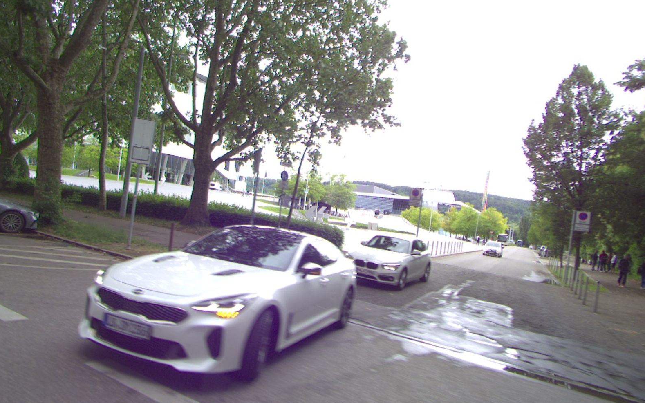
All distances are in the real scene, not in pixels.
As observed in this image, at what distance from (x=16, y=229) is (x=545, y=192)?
24151mm

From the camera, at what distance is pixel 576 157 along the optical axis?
69.6 feet

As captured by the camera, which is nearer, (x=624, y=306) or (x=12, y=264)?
(x=12, y=264)

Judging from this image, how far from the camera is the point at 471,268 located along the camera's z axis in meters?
20.8

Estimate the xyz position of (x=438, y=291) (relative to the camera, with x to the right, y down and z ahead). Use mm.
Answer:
(3444, 2578, 11960)

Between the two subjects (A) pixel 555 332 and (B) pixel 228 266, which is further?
(A) pixel 555 332

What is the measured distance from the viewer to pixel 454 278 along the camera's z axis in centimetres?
1570

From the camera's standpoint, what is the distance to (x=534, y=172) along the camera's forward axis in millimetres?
24767

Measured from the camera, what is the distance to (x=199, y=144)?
2013 centimetres

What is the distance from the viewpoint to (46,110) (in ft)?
45.4

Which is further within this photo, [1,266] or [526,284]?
[526,284]

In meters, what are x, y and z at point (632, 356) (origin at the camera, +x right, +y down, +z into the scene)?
(5.56, 2.68, 7.24)

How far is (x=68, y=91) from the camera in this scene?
35.5m

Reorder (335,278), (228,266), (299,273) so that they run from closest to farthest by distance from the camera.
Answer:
(228,266)
(299,273)
(335,278)

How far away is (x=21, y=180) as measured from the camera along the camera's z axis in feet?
103

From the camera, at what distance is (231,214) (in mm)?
20420

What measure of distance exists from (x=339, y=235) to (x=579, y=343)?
41.4 ft

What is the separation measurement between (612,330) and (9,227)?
1625 centimetres

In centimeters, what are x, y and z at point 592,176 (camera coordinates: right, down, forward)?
(1446, -125, 2203)

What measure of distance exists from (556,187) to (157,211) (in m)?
23.6

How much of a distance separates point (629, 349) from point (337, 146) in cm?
1396

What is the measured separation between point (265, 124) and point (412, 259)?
1234 centimetres

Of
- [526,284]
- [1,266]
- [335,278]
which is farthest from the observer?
[526,284]
